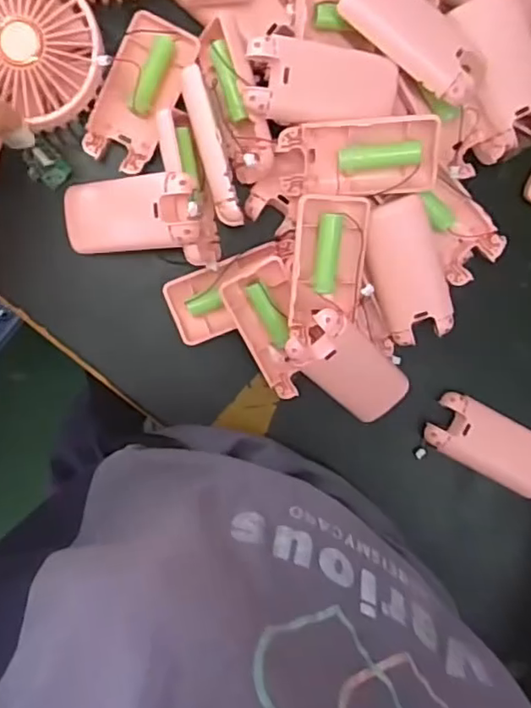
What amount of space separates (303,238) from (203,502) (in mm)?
167

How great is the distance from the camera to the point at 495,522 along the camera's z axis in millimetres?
434

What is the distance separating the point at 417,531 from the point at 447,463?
5.3 centimetres

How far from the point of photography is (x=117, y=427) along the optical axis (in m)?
0.420

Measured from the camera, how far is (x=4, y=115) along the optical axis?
0.313 metres

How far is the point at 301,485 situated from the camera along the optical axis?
1.186 ft

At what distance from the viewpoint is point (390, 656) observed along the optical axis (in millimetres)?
302

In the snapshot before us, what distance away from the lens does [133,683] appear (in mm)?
218

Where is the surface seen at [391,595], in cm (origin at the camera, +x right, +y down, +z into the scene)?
(7.1, 13.7, 33.8)

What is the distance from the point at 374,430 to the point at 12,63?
13.10 inches

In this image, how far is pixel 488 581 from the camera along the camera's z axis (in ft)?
1.435

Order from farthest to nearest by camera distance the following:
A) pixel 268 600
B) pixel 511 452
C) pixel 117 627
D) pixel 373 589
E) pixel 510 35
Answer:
pixel 511 452, pixel 510 35, pixel 373 589, pixel 268 600, pixel 117 627

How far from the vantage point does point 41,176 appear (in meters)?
0.389

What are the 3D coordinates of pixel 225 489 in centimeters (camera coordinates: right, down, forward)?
(-2.3, 7.8, 34.2)

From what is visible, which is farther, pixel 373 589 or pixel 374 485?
pixel 374 485

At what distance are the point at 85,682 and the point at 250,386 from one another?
0.224 m

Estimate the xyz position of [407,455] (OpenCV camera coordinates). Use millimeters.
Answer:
(102, 73, 432)

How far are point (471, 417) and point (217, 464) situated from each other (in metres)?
0.182

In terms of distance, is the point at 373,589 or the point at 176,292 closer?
the point at 373,589

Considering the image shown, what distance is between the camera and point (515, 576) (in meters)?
0.437

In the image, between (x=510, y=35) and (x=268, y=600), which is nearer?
(x=268, y=600)

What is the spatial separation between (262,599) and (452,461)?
20.2cm

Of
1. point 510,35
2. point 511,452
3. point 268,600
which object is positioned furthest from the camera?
point 511,452
